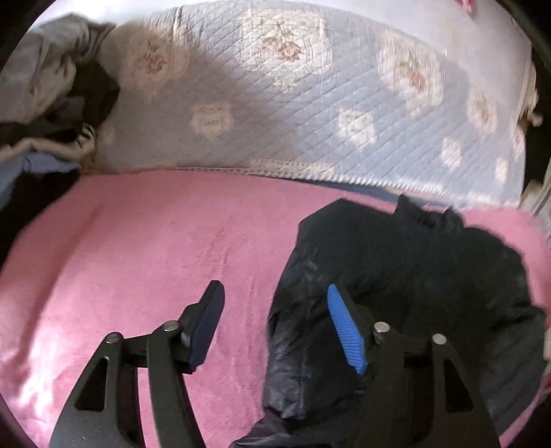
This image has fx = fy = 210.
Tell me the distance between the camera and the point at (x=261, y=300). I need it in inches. 8.0 inches.
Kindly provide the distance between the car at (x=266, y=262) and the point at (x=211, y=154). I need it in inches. Not in view.
